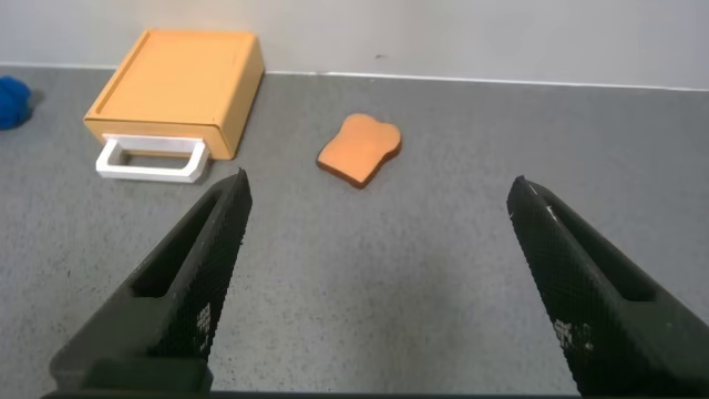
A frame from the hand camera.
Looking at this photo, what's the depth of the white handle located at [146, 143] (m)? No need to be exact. 0.51 metres
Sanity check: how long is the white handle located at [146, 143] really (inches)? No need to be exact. 6 inches
